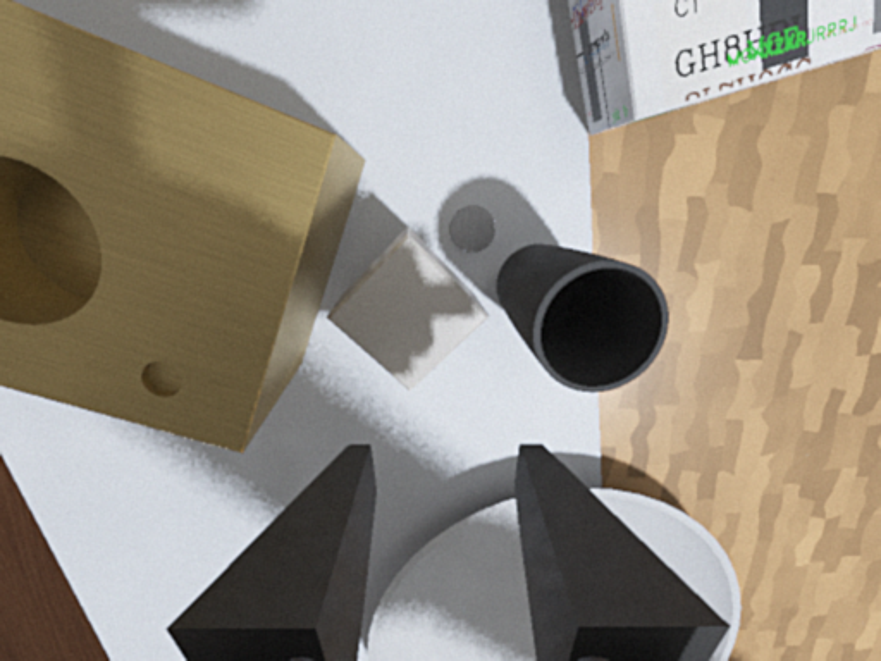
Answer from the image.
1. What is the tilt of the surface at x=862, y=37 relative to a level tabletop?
~0 deg
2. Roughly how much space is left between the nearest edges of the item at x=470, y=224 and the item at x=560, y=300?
~0.010 m
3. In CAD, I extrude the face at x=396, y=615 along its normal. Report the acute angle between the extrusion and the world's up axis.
~31 deg
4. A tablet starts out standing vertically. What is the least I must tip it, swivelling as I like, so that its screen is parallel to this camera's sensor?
~72 deg
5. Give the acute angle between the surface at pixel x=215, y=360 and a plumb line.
~90 deg
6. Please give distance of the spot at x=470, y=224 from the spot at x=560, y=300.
~0.052 m
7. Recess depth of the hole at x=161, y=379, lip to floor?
~0.003 m
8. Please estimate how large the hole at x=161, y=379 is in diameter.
~0.011 m
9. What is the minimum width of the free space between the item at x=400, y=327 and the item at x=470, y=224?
~0.009 m
